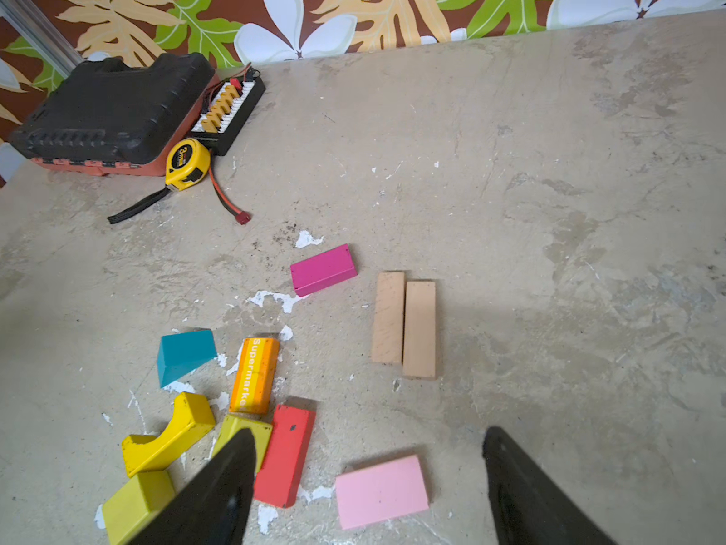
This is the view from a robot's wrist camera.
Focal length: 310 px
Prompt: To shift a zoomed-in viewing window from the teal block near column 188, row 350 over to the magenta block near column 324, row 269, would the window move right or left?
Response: right

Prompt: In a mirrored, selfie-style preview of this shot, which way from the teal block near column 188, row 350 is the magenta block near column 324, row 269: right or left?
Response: left

